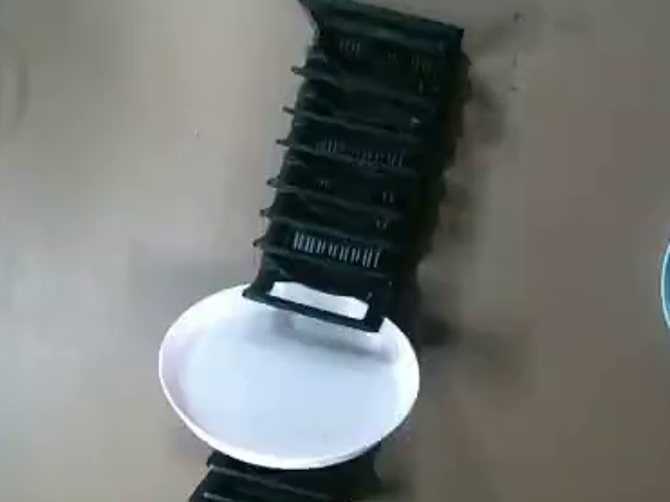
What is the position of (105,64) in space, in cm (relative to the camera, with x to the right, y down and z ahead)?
(-18.9, -15.5, 61.3)

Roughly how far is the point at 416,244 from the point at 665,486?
29.6 cm

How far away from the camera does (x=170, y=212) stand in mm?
615

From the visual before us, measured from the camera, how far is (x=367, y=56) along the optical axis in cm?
54.5

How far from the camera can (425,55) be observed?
0.522 metres

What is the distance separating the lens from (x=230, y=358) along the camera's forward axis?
0.533 meters

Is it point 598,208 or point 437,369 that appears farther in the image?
point 437,369

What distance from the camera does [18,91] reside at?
629mm

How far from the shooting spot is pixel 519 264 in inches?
22.20

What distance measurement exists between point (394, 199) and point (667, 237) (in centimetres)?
22.3

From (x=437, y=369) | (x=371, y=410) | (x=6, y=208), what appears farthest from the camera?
(x=6, y=208)

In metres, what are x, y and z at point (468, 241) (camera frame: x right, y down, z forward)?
(0.111, -0.008, 0.570)

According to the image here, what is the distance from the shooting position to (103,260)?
0.630m

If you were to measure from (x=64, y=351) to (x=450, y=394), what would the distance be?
344 millimetres

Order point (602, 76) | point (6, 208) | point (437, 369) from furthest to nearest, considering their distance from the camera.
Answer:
1. point (6, 208)
2. point (437, 369)
3. point (602, 76)

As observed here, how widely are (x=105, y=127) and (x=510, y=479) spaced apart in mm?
457

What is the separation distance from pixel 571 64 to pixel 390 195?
0.179m

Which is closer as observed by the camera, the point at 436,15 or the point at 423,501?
the point at 436,15

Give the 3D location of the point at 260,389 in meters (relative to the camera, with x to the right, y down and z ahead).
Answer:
(-0.053, 0.101, 0.514)

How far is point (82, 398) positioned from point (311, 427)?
0.881ft

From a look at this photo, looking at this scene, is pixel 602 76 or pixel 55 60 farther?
pixel 55 60

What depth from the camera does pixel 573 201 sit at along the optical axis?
0.551 m

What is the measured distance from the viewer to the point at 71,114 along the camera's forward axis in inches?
24.53
